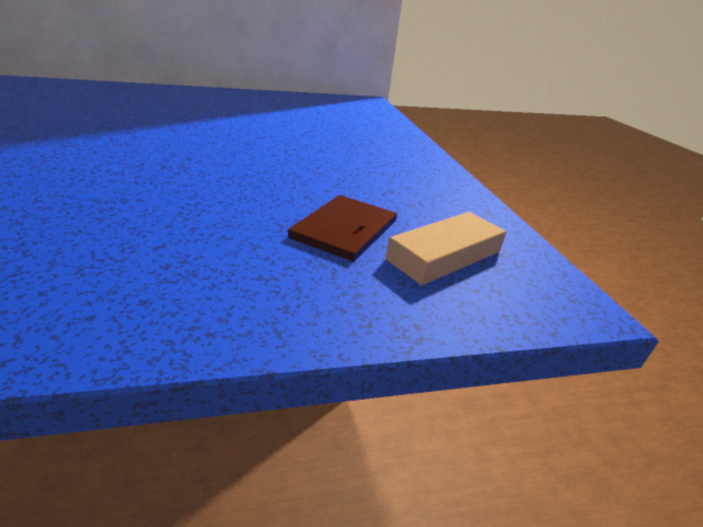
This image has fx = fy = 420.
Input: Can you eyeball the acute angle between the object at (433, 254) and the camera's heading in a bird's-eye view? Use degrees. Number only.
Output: 49
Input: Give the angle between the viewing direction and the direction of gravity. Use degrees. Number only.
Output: 57
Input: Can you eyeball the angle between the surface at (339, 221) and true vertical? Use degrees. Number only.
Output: 90
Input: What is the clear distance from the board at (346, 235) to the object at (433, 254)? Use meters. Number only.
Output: 0.02
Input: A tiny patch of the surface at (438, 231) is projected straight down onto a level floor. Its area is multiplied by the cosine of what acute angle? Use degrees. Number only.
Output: 0
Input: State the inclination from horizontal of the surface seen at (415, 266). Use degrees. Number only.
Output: 90
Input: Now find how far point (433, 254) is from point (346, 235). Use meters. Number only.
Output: 0.07
